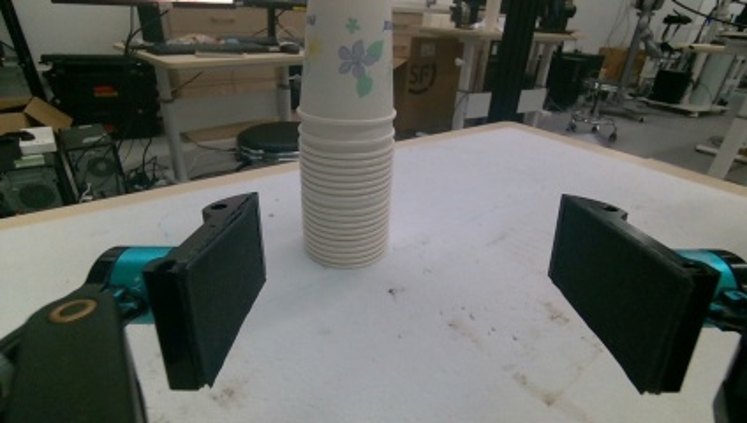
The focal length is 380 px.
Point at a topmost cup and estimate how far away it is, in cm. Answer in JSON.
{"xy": [349, 81], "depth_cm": 24.1}
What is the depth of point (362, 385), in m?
0.21
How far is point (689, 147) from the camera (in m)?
2.94
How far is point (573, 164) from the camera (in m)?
0.55
